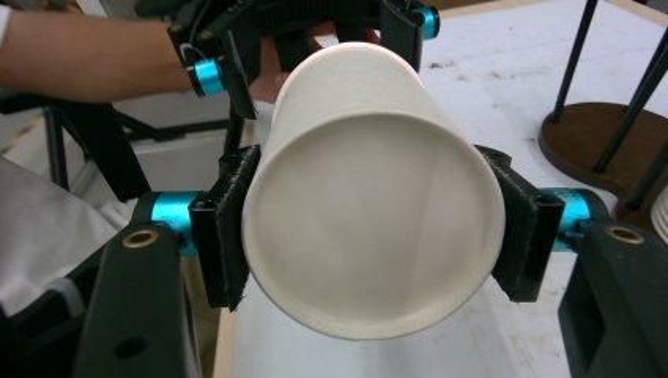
i need the depth for the cup at pixel (371, 229)
Use centimetres. Number only.
7.9
Estimate the distance from the camera to the point at (375, 307). Use centimetres. Number only.
8.7
What distance separates the cup at pixel (371, 229) from the point at (84, 174) (centimetres)? Number only.
173.9
What is the depth value of the point at (84, 174) (centimetres)? Number only.
144.8
Camera-wise, the point at (112, 153) or the point at (16, 226), which is closer?
point at (16, 226)
What is the true 3D distance from the point at (112, 153) to the point at (200, 183) (centimetres)? Number only.
82.4
I'd like the distance from the camera to the point at (407, 311). Use centimetres. Number only.
8.7
Determine the distance from the point at (375, 307) to the point at (407, 311). Use centimetres. Number only.
0.8
